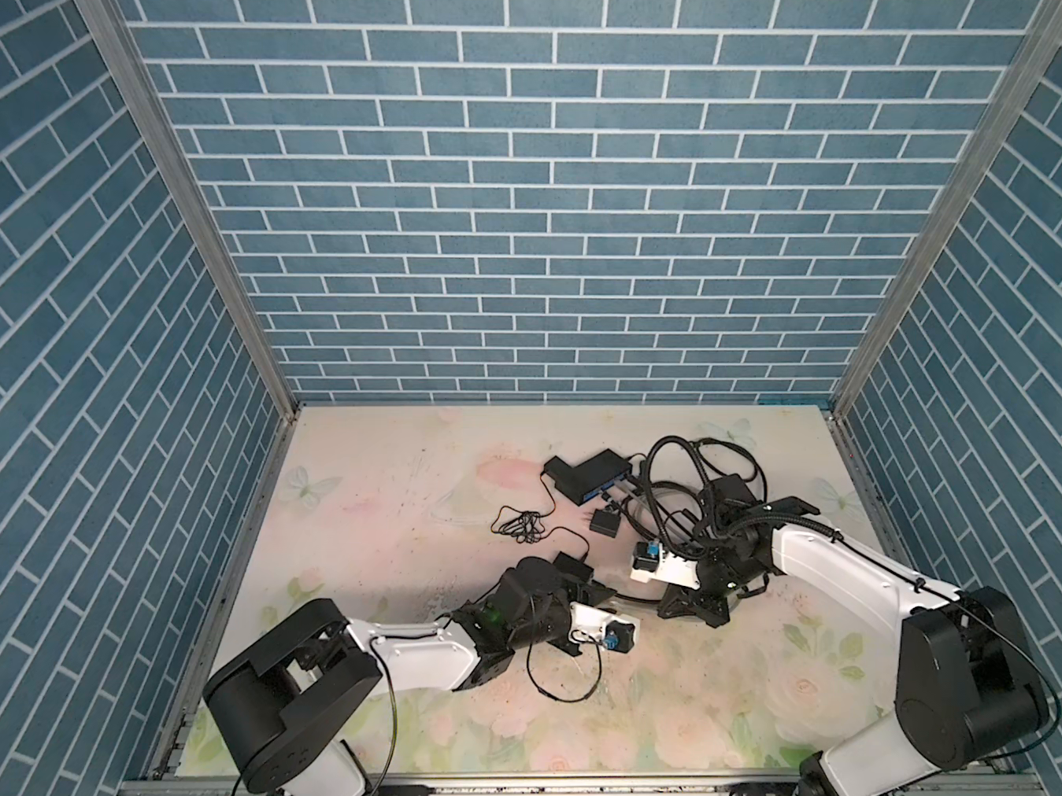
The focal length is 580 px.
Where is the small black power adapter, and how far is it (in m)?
(605, 521), 1.037 m
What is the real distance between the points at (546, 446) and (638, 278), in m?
0.366
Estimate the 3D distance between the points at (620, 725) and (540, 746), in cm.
11.9
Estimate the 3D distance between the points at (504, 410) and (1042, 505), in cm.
90.2
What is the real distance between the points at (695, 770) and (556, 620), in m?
0.300
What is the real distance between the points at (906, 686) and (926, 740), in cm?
4.4
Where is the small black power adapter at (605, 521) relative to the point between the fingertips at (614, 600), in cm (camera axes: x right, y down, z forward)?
0.7, -9.4, 19.1
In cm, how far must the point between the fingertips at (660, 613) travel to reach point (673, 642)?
9.0
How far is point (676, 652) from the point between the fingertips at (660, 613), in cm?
9.5
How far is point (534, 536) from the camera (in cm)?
103.0
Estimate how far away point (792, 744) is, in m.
0.815
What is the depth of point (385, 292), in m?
1.068
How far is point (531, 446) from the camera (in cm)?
117.2
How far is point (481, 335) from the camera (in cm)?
114.4
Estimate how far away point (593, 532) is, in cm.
103.7
